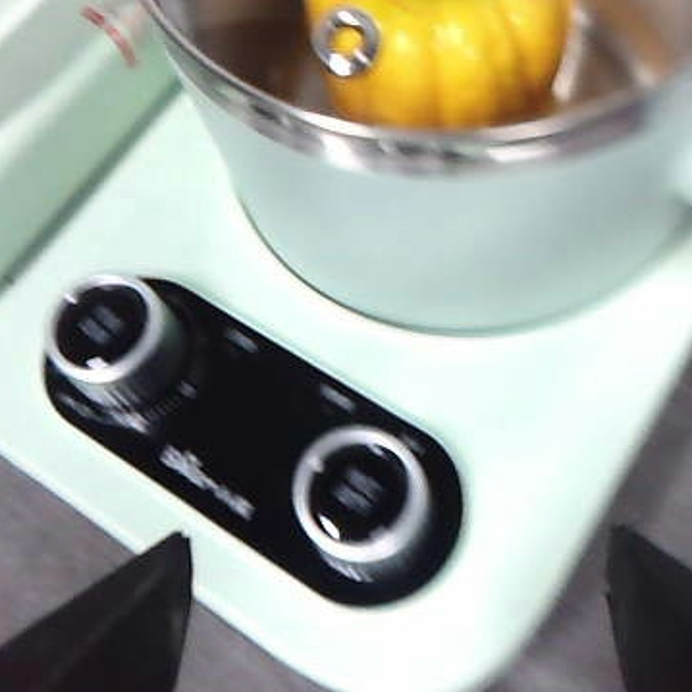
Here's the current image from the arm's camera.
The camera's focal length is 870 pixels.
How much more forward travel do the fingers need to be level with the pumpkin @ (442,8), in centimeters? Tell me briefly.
Looking down the gripper's axis, the fingertips are behind the pumpkin @ (442,8) by 14 cm.
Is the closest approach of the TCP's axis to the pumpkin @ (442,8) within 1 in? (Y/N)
N.
